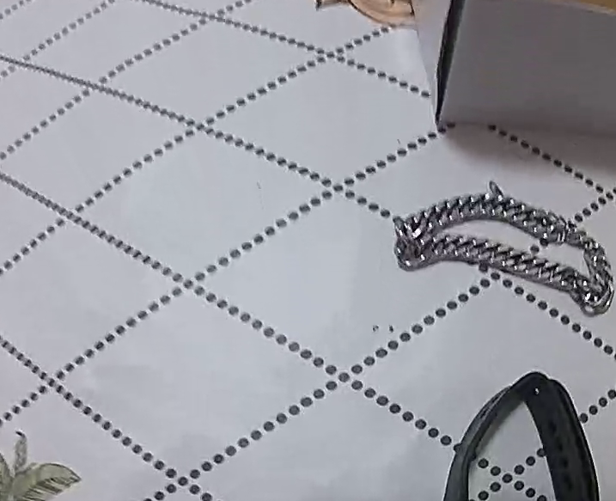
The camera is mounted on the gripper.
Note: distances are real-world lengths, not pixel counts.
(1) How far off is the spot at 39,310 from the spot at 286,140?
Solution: 11.5 centimetres.
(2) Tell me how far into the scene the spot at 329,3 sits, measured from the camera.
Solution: 23.2 centimetres.
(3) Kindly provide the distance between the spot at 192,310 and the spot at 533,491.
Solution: 13.1 centimetres.
